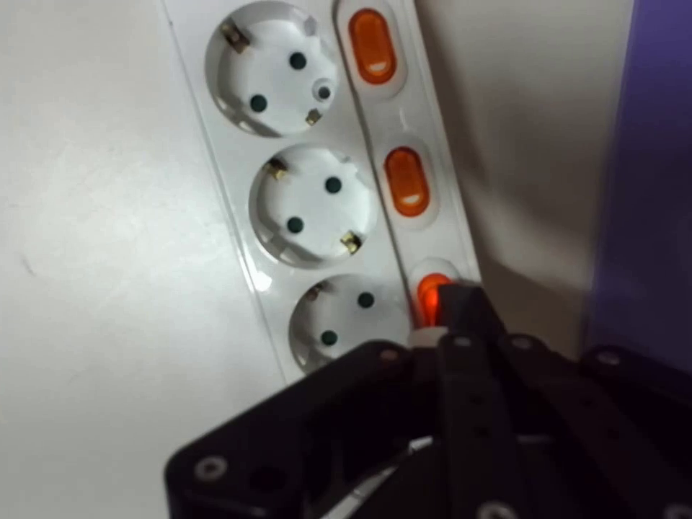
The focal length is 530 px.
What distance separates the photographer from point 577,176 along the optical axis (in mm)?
203

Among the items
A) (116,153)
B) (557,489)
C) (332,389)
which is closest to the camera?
(557,489)

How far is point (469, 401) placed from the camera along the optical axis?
96mm

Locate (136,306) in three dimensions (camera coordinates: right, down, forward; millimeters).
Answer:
(-80, 18, 207)

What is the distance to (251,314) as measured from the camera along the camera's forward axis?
0.684 feet

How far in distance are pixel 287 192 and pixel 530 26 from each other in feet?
0.361

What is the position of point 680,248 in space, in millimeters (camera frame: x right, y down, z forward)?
(135, -5, 208)

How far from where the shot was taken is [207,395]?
213 millimetres

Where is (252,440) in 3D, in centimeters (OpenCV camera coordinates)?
(-1.6, 3.2, 9.3)

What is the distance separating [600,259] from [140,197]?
0.180m

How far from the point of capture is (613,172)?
0.203 m

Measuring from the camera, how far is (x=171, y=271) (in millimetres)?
206

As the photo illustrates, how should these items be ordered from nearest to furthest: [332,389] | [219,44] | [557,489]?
[557,489] → [332,389] → [219,44]

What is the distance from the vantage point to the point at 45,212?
0.661 feet

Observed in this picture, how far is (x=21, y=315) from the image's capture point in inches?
8.15

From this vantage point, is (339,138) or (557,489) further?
(339,138)

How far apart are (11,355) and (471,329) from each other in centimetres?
17.8

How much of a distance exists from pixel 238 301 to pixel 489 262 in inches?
3.93

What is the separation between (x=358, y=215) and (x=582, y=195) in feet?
0.306

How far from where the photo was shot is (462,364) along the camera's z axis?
0.117 meters

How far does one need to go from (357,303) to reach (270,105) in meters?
0.071

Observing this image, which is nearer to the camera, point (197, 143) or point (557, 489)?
point (557, 489)

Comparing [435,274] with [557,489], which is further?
[435,274]
